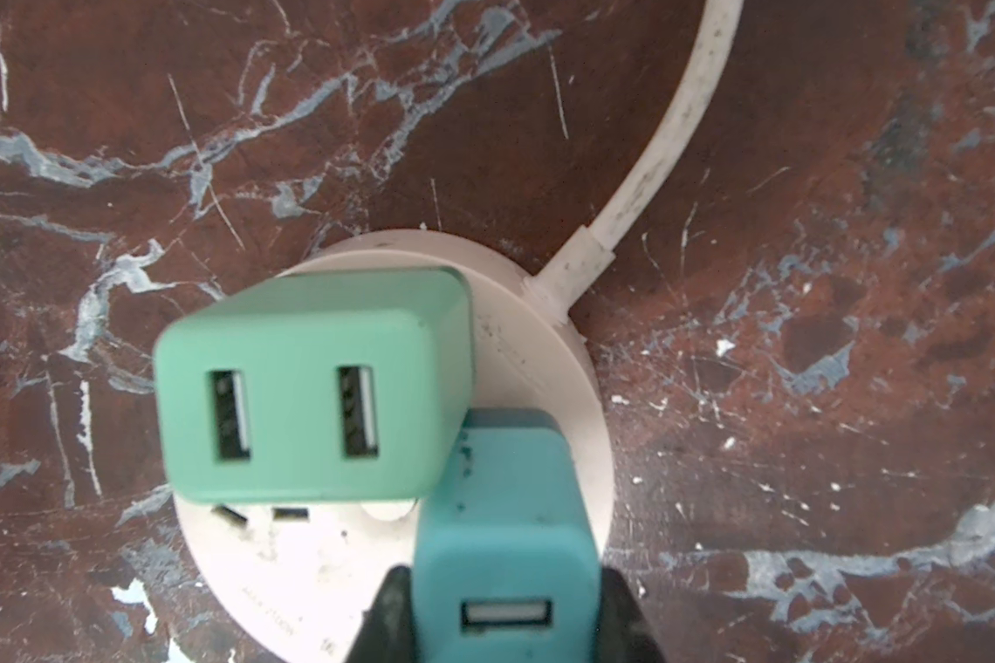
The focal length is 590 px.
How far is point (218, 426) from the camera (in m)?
0.083
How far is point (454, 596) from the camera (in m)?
0.076
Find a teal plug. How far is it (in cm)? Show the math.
Position in the image: (504, 553)
Endpoints: (412, 593), (599, 593)
Span in the image = 599 − 412 = 187 px
Real span ≈ 2.4 cm
Depth = focal length × real span ÷ span in the image = 590 × 2.4 ÷ 187 = 7.6 cm
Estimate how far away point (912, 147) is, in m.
0.140
